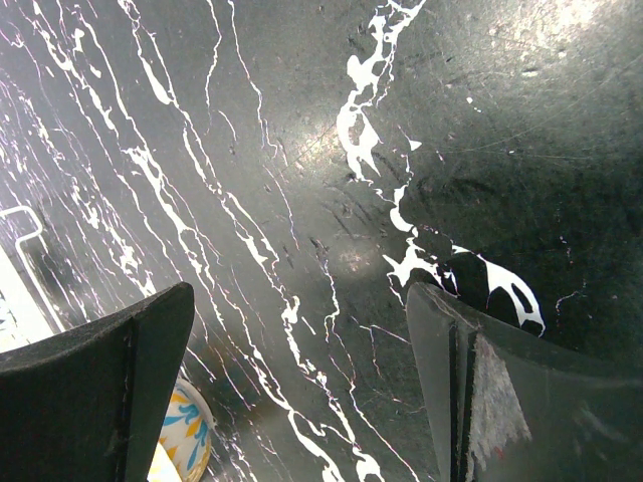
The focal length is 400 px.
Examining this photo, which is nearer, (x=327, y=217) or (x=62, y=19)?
(x=327, y=217)

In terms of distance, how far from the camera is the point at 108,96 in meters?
0.240

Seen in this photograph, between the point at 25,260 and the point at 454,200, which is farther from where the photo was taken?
the point at 25,260

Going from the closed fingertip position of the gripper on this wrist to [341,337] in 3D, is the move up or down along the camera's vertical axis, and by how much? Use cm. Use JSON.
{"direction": "down", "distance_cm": 2.9}

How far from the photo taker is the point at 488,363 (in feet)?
0.274

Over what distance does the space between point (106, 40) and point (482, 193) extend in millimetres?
217

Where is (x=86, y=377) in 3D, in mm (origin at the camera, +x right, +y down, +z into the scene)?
(-46, 26, 77)

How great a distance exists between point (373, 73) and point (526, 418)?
107mm

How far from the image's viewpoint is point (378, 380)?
18.8 cm

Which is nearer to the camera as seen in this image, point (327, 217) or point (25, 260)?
point (327, 217)

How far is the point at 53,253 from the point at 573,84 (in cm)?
52.3

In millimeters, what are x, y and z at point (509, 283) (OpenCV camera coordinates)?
(61, 13, 128)

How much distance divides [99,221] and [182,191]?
144 mm

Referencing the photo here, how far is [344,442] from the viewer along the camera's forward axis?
9.01 inches

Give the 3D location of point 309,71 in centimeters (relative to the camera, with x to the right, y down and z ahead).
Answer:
(-0.4, -6.3, 14.3)

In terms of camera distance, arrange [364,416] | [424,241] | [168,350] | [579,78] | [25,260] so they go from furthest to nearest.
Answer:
1. [25,260]
2. [364,416]
3. [424,241]
4. [168,350]
5. [579,78]

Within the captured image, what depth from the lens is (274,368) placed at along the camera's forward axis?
24.4 centimetres

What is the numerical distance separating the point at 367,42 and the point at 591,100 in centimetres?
6.7

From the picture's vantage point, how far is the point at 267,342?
0.777 ft

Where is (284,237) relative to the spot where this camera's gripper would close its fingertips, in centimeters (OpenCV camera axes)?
(-1.0, -2.0, 4.0)

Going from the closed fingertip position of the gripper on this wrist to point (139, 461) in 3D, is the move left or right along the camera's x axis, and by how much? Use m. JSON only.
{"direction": "left", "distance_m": 0.039}

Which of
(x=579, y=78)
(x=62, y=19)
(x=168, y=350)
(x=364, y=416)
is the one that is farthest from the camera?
(x=62, y=19)

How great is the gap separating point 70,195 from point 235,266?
219 mm

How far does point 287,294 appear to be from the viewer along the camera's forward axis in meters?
0.205

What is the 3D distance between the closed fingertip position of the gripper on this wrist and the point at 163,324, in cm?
5.2

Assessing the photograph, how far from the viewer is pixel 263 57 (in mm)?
154

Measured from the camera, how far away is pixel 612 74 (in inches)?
3.62
